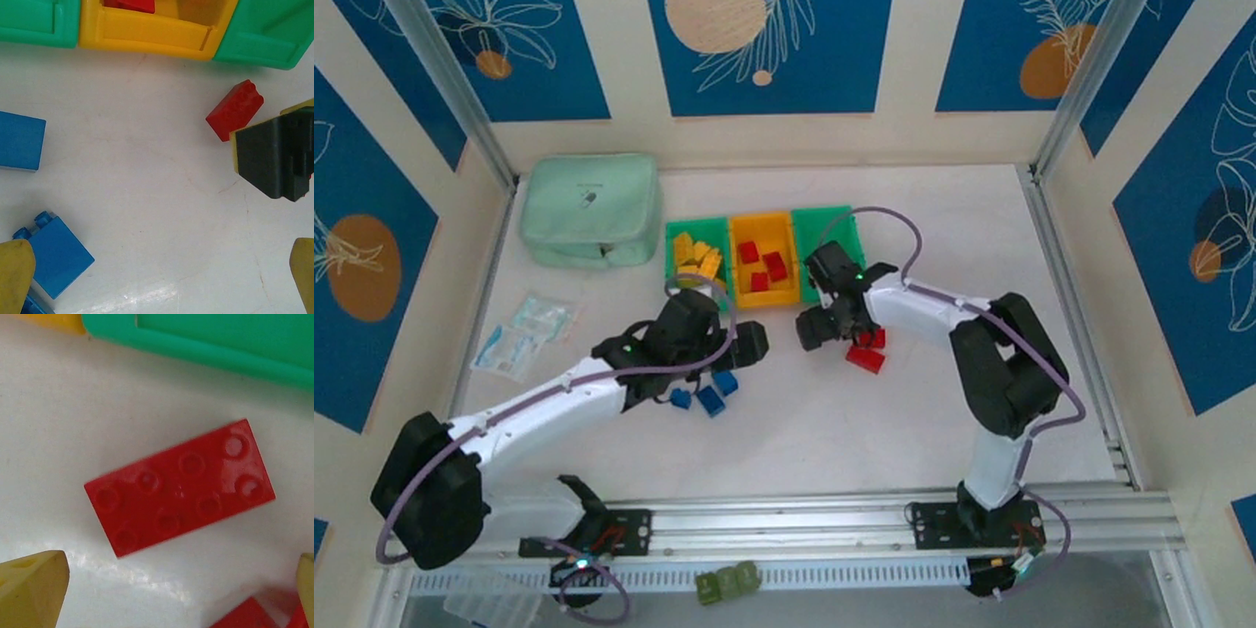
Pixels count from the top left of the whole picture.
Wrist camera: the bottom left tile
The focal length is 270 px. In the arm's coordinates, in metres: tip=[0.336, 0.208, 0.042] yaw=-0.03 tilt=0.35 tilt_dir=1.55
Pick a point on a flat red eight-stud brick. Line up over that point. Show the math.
Flat red eight-stud brick: pixel (179, 485)
Going straight down, the gripper lands at: (183, 536)
Error right in the picture: about -0.001 m
Error up in the picture: about 0.027 m
Picture right, in the arm's axes = (cos(yaw), sin(yaw)) = (cos(-0.03), sin(-0.03)) = (1.000, -0.030)
Picture up, in the arm's axes = (-sin(yaw), cos(yaw)) = (0.030, 1.000)
Move = error right * picture right + error up * picture up = -0.001 * (1.000, -0.030) + 0.027 * (0.030, 1.000) = (0.000, 0.027) m
New position = tip + move = (0.336, 0.208) + (0.000, 0.027) = (0.336, 0.235) m
Length of the move = sqrt(0.000^2 + 0.027^2) = 0.027 m
Lined up to begin with (within 0.02 m)? 0.027 >= 0.02, so no
